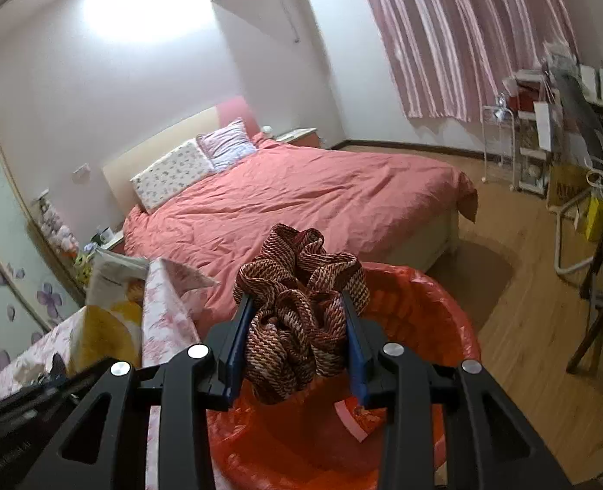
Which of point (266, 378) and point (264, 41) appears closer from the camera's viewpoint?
point (266, 378)

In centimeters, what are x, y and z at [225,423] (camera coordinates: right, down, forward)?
(-7.0, 16.9, 20.4)

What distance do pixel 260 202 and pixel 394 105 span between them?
1920 mm

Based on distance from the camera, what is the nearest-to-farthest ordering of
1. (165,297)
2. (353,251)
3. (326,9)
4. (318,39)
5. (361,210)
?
1. (165,297)
2. (353,251)
3. (361,210)
4. (326,9)
5. (318,39)

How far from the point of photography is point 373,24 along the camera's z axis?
1.816 m

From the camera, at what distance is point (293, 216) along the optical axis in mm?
1021

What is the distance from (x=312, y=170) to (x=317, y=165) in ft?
0.189

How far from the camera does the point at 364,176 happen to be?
1.103 meters

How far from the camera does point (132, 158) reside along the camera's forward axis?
184.8 cm

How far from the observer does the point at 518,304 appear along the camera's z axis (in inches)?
32.28

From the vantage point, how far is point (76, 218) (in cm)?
173.6

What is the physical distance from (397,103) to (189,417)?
2.797 metres

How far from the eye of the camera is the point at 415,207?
84.2cm

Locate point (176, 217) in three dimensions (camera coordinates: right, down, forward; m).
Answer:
(-0.800, -0.172, 1.570)

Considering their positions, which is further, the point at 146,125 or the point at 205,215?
the point at 146,125

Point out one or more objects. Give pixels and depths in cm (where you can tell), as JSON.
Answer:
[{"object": "wrapper", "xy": [111, 298]}, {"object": "red bed", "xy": [319, 199], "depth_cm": 107.4}, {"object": "basket", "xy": [419, 311], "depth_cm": 26.3}]

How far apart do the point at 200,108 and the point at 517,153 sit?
8.594 feet

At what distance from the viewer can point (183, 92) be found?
1.955m
